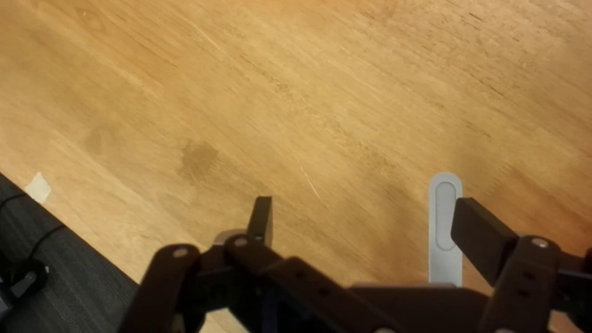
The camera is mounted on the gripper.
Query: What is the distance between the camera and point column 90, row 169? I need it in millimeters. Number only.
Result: 306
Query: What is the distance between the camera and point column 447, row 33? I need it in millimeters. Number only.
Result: 241
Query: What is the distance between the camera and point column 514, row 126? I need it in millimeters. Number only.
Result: 239
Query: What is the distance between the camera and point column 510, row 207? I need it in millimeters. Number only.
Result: 244
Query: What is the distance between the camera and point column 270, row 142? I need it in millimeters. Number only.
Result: 273
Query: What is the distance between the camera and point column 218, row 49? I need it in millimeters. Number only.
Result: 274
